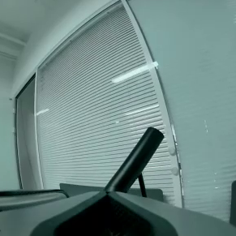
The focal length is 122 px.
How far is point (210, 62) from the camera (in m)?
0.435
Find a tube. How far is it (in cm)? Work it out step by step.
Pixel: (134, 160)
Edges: (127, 157), (143, 169)
Span in the image = sqrt((143 - 127)^2 + (169 - 157)^2) = 20 px
Real span ≈ 4.3 cm
Distance = focal length * real span / span in the image = 122 * 4.3 / 20 = 26.2 cm
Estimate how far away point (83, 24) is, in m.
0.871
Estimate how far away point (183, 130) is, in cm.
51.5
